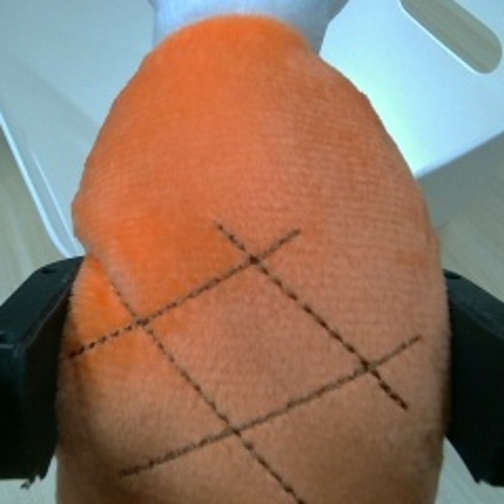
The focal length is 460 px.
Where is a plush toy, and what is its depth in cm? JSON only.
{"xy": [257, 274], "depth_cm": 6.6}
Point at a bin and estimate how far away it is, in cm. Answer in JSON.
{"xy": [488, 95], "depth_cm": 26.6}
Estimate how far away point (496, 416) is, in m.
0.07
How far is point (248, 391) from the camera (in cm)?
6.5
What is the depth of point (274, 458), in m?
0.07
